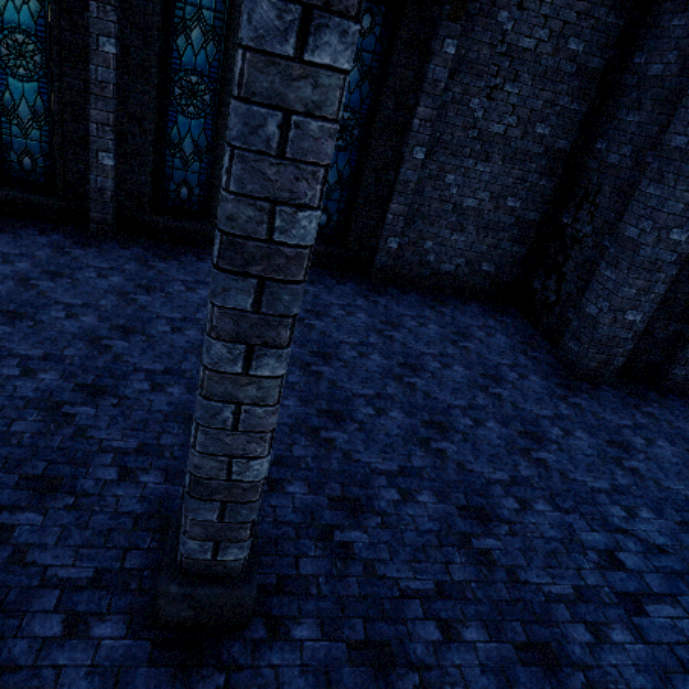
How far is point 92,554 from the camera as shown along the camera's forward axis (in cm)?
414

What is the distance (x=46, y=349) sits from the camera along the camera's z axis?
20.7ft

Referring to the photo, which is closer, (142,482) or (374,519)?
(142,482)

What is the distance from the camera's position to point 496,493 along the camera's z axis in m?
6.01

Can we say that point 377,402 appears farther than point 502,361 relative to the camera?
No

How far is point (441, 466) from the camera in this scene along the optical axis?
20.3 feet

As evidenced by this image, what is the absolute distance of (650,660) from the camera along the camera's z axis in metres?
4.59

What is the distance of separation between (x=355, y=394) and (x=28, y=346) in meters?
4.43

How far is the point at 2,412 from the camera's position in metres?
5.21

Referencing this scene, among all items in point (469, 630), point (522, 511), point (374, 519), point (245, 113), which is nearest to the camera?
point (245, 113)

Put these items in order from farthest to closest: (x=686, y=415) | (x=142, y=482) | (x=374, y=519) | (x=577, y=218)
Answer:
(x=577, y=218), (x=686, y=415), (x=374, y=519), (x=142, y=482)

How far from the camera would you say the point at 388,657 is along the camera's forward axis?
403cm

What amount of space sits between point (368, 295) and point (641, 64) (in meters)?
6.61

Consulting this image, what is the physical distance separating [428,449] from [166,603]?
12.2 feet

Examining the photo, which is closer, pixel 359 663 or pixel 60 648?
pixel 60 648

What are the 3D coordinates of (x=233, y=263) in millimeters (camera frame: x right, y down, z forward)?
(-567, -413, 2444)

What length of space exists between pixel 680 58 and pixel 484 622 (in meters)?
9.20

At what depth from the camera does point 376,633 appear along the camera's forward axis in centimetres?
417

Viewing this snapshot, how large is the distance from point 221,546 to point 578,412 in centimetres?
666

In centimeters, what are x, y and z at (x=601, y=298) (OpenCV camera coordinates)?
(459, -83, 881)

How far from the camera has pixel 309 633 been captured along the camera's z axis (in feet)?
13.2

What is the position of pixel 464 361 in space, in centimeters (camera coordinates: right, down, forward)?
(215, 28, 883)

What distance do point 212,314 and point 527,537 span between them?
4.59 metres
